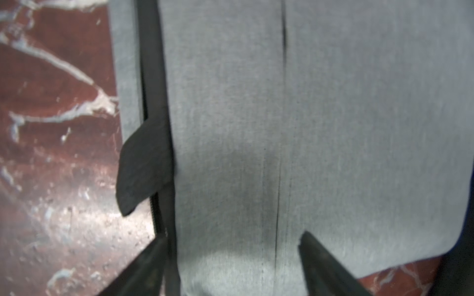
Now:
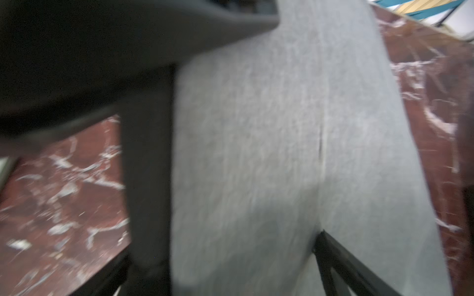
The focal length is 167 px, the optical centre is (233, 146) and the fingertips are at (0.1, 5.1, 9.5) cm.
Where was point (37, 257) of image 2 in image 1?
out of view
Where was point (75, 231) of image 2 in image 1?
out of view
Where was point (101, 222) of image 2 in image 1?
[29, 108]
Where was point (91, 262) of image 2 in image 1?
[21, 159]
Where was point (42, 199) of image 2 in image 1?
out of view
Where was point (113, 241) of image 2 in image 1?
[53, 137]
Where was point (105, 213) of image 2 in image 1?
[36, 96]
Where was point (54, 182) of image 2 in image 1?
out of view
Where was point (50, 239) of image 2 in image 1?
out of view
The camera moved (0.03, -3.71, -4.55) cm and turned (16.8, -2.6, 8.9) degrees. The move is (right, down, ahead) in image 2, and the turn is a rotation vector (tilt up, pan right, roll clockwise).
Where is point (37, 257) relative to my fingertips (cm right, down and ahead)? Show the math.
Same point in image 1: out of view, so can't triangulate
Depth by eye: about 14.1 cm
Right of the camera: about -16.6 cm
Down from the camera: about 8.8 cm
Offset = (right, down, depth) - fingertips = (-16.6, 8.8, 14.1) - (0.1, 5.1, 9.5) = (-16.7, 3.7, 4.6) cm
Between the fingers? no
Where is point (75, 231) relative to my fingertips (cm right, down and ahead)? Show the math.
Same point in image 1: out of view, so can't triangulate
Depth by eye: about 14.9 cm
Right of the camera: about -14.2 cm
Down from the camera: about 7.1 cm
Offset = (right, down, depth) - fingertips = (-14.2, 7.1, 14.9) - (0.1, 5.1, 9.5) = (-14.3, 2.0, 5.4) cm
Between the fingers? no
